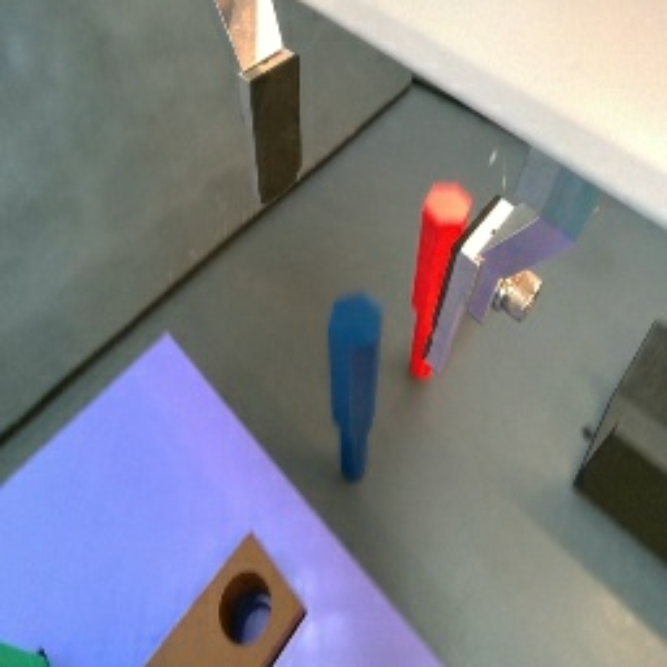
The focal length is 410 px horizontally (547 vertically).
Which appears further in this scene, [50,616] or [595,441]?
[595,441]

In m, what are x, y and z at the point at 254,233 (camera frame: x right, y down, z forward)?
(-0.061, -0.066, 0.348)

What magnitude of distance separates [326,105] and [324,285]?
0.503 ft

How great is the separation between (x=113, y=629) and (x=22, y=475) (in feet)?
0.252

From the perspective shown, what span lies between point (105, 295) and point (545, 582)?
0.994ft

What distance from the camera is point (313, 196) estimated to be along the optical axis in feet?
1.207

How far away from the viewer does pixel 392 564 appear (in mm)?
215

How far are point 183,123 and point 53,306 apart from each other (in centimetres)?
13.8

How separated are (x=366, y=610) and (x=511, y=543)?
0.343ft

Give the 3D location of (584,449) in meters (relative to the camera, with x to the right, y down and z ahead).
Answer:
(0.154, 0.051, 0.241)

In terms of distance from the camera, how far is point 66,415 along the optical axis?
0.268 meters

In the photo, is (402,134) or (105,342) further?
(402,134)

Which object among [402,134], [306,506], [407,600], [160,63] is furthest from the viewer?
[402,134]

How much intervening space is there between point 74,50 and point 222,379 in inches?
7.79

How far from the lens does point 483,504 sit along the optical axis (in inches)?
8.96

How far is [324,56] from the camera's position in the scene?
1.264 feet

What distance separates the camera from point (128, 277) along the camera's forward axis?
0.295 metres

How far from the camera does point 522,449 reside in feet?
0.795

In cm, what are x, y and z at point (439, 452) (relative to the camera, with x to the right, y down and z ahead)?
(6.8, 5.2, 24.4)

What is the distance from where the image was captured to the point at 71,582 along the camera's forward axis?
16.4cm

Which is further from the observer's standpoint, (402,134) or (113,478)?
(402,134)

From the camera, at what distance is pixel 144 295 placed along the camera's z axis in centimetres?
30.0

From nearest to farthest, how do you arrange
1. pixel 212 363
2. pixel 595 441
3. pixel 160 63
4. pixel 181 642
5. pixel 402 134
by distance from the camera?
pixel 181 642 < pixel 595 441 < pixel 212 363 < pixel 160 63 < pixel 402 134
